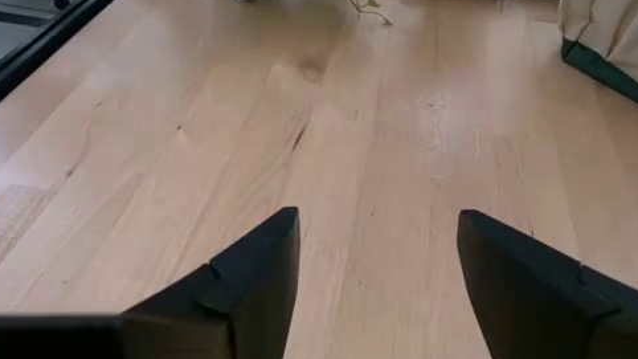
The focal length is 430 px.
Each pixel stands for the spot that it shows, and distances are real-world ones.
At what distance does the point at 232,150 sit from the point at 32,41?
224 mm

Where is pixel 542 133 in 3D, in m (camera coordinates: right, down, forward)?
(0.173, -0.036, 0.320)

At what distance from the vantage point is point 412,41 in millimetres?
395

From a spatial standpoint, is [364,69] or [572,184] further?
[364,69]

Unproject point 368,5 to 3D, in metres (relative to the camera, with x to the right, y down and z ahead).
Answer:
(0.052, -0.181, 0.436)

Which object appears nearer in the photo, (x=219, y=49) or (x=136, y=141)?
(x=136, y=141)

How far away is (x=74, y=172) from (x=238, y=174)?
0.350 feet

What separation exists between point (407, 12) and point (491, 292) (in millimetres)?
397

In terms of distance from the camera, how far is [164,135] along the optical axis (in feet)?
1.022

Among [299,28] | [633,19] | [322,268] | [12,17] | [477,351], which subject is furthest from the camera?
[12,17]

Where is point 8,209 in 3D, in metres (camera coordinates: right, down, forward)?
(-0.188, 0.018, 0.271)

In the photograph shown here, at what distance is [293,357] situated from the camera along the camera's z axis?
0.713 feet

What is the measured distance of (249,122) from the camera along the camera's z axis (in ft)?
1.056

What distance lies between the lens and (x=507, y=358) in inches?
3.21

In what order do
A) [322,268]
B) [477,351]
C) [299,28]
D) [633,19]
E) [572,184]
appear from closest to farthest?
[477,351] → [322,268] → [572,184] → [633,19] → [299,28]

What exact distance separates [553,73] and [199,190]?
0.318 meters

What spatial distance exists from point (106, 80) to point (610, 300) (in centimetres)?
37.3

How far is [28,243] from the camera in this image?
256 millimetres

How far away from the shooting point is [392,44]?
0.391 m

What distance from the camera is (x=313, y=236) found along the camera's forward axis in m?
0.261

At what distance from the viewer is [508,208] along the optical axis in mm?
275

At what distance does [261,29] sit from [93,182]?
206 millimetres

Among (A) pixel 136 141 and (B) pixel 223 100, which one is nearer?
(A) pixel 136 141
